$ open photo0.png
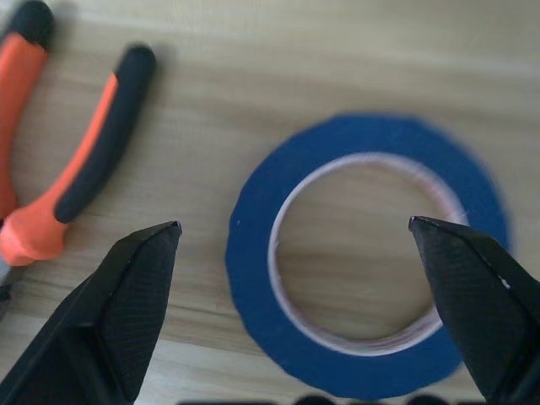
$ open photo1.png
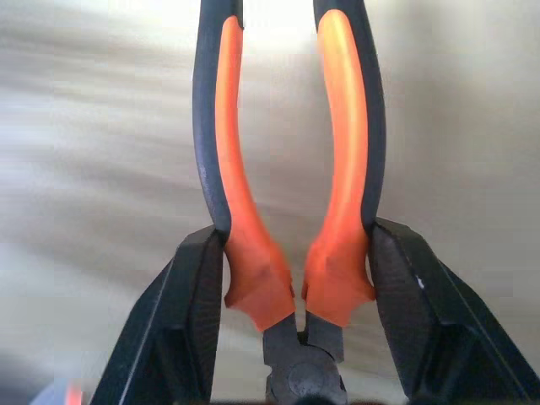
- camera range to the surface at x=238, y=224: 85mm
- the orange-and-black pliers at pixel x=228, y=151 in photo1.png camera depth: 84mm
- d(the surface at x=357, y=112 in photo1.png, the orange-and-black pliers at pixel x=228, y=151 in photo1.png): 33mm
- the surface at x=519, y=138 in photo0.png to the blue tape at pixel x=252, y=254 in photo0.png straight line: 134mm
